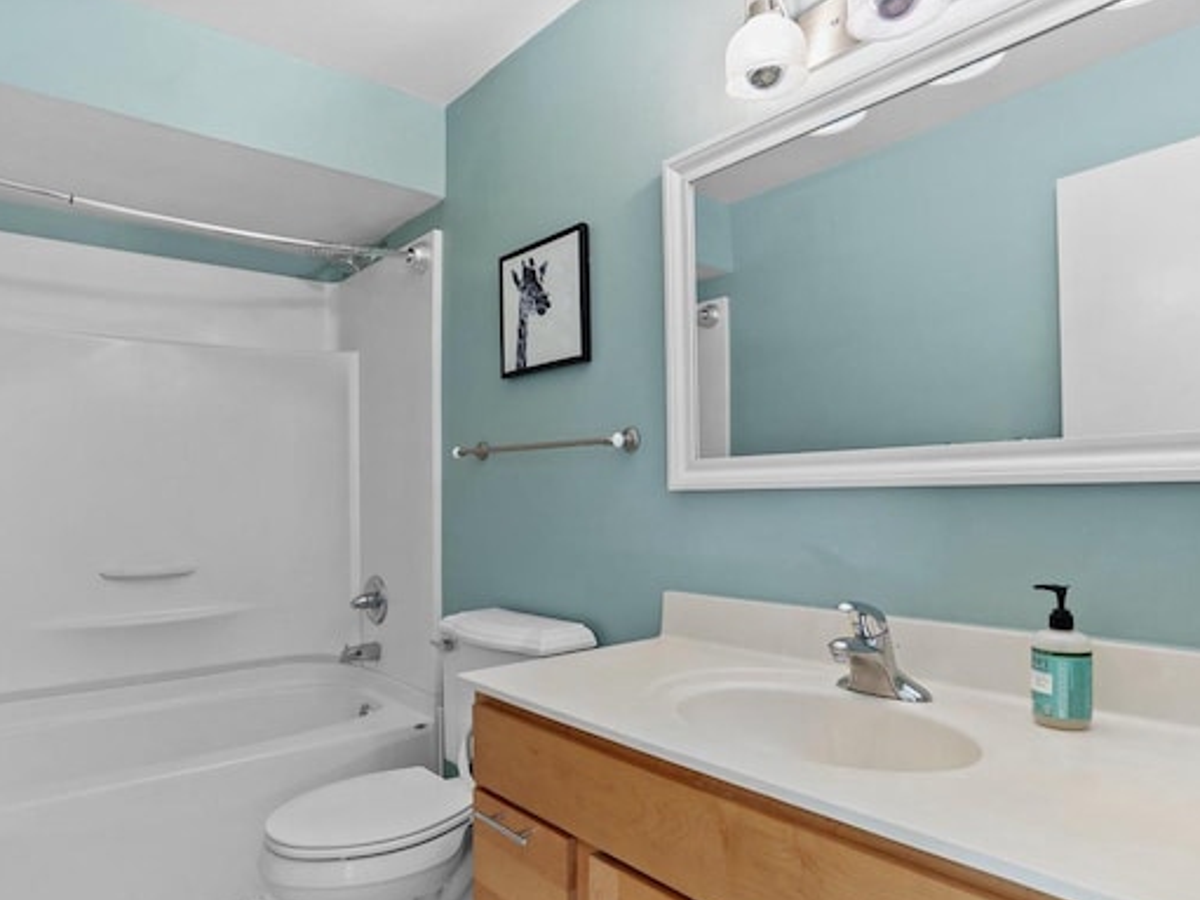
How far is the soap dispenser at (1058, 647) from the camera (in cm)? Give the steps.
Edge pixels: (1062, 584), (1061, 730)
Actual size ~ 17.6 cm
Apparent size = sqrt((1062 - 1061)**2 + (730 - 584)**2) = 146 px
Focal length ~ 740 px
Depth = focal length * actual size / apparent size = 740 * 17.6 / 146 = 89.2 cm
